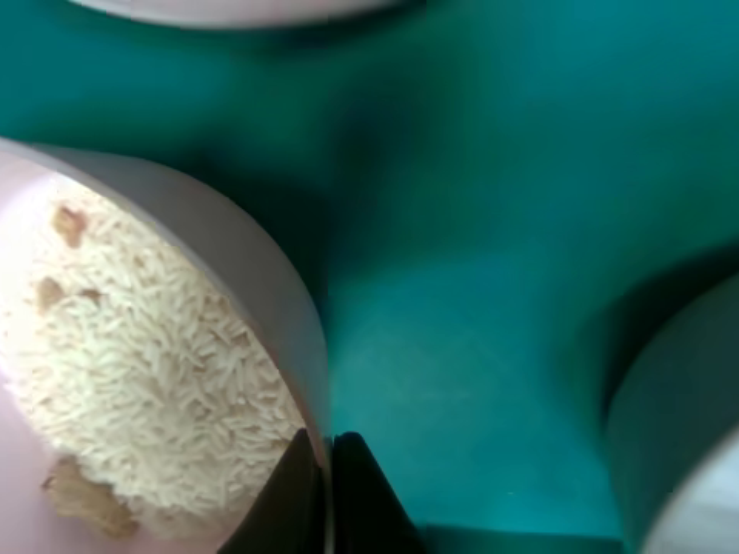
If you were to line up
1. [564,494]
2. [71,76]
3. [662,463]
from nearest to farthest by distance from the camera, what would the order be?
[662,463] → [71,76] → [564,494]

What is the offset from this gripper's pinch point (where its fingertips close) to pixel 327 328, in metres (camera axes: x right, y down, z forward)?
(-0.003, -0.020, 0.039)

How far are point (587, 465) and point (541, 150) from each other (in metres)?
0.089

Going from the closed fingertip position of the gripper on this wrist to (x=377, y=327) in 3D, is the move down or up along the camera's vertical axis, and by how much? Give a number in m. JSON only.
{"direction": "up", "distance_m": 0.021}

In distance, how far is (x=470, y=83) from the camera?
0.363ft

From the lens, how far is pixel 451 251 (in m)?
0.124

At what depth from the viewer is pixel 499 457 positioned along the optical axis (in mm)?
145

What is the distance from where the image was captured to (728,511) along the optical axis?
142 millimetres

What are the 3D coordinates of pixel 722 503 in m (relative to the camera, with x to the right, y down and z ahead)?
(0.095, 0.062, 0.142)

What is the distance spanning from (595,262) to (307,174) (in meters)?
0.072

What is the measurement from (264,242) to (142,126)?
0.043m

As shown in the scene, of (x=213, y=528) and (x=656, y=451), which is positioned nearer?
(x=656, y=451)

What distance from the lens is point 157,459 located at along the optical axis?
4.78 inches

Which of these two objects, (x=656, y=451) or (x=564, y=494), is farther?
(x=564, y=494)

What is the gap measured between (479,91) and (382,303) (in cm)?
5.5

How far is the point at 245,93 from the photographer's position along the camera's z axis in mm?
114

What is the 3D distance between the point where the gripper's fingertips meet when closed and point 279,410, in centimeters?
2.4

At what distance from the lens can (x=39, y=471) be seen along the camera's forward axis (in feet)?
0.395

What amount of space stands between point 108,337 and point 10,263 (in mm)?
29

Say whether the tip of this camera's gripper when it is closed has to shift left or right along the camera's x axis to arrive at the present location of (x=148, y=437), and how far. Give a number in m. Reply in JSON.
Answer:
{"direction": "left", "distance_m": 0.046}

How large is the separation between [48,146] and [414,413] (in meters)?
0.110

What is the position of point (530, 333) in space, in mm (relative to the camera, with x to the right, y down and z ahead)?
(41, 14, 131)

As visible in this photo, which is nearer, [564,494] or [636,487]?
[636,487]

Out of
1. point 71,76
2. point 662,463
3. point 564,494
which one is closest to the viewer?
point 662,463

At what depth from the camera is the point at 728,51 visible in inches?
4.16

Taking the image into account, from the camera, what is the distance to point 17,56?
11.4 cm

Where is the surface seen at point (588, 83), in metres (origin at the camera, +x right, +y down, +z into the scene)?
(0.046, -0.041, 0.109)
